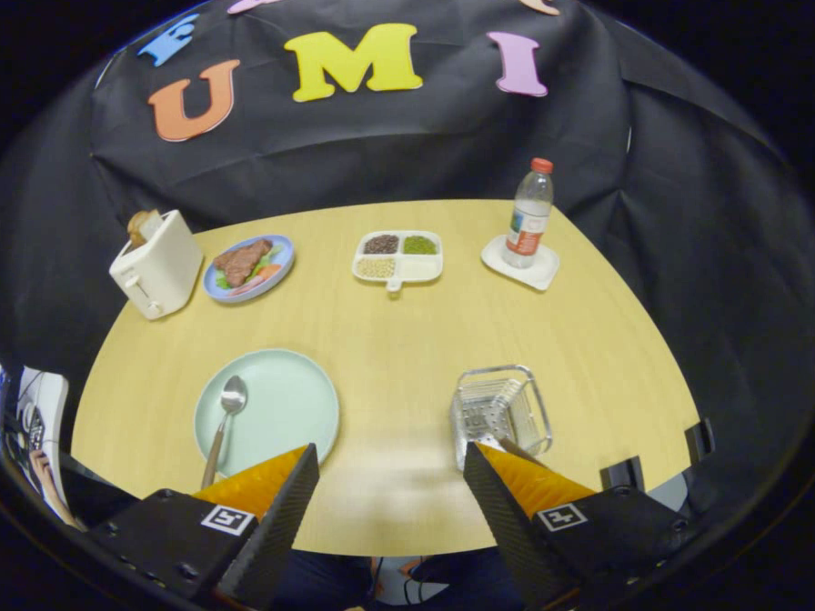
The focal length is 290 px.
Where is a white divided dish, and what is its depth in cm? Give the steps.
Location: (398, 255)
Opposite edges: (353, 261), (442, 261)
Span in pixels = 442 - 353 = 89 px
Actual span ≈ 16.2 cm
Distance = focal length · actual span / span in pixels = 290 · 16.2 / 89 = 52.8 cm
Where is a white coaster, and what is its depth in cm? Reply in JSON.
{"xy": [521, 264], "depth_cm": 48.8}
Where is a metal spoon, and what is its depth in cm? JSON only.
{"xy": [225, 424], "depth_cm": 30.3}
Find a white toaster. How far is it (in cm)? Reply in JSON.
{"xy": [158, 264], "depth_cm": 38.3}
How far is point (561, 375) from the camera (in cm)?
34.9
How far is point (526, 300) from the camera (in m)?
0.452
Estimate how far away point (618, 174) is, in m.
0.685
